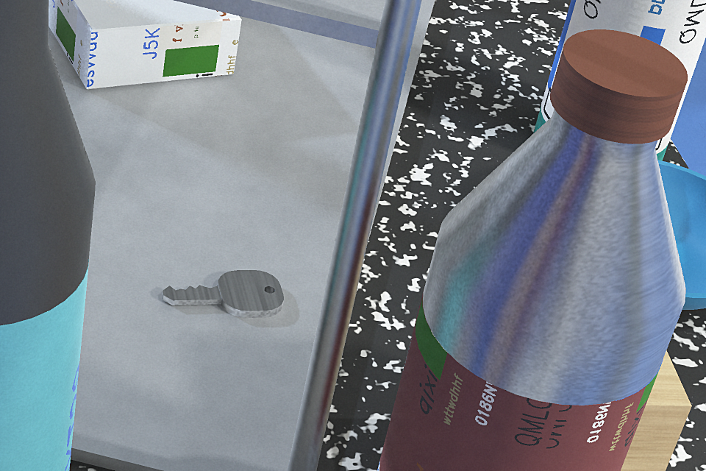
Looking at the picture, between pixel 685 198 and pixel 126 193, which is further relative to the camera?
pixel 685 198

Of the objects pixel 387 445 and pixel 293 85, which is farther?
pixel 293 85

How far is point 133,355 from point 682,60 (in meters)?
0.270

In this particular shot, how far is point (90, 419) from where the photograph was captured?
0.520 m

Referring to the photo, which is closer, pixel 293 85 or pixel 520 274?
pixel 520 274

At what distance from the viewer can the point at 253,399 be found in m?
0.541

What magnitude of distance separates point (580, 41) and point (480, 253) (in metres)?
0.057

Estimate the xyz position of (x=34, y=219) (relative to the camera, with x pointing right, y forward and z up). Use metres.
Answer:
(-0.075, 0.373, 0.004)

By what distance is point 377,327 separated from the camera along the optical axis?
592 millimetres

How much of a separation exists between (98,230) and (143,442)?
113mm

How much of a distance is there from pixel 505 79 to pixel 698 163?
1.428 m

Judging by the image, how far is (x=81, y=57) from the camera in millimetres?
676

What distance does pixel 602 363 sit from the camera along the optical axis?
0.386 metres

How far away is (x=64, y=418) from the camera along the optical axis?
426 millimetres

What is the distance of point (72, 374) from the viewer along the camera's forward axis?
421 mm

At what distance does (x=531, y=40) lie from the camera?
79.3 centimetres

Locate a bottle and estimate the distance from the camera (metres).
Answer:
(552, 282), 0.379 metres

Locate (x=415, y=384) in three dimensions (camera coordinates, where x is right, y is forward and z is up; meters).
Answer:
(0.017, 0.419, -0.039)
